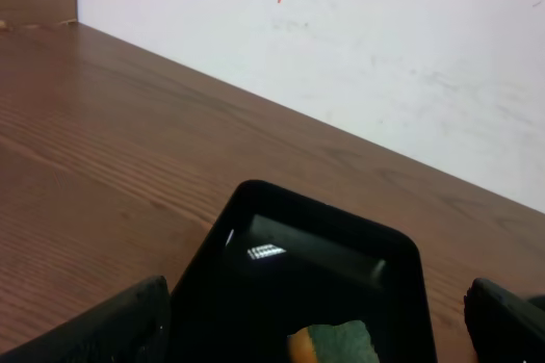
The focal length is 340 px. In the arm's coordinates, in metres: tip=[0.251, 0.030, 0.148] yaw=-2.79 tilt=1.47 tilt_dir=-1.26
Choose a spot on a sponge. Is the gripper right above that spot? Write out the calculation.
Sponge: pixel (335, 341)
Where the gripper would land: below the picture
Gap right in the picture ≈ 0.061 m
Gap up in the picture ≈ 0.073 m
Picture right, in the arm's axes = (cos(yaw), sin(yaw)) = (cos(-2.79), sin(-2.79)) = (-0.939, -0.344)
Picture up, in the arm's axes = (-sin(yaw), cos(yaw)) = (0.344, -0.939)
Move = gap right × picture right + gap up × picture up = 0.061 × (-0.939, -0.344) + 0.073 × (0.344, -0.939) = (-0.032, -0.090) m
Target = tip + move = (0.251, 0.030) + (-0.032, -0.090) = (0.219, -0.060) m
Distance to move = √((-0.032)² + (-0.090)²) = 0.096 m
Lined up (within 0.02 m)? 0.096 ≥ 0.02, so no
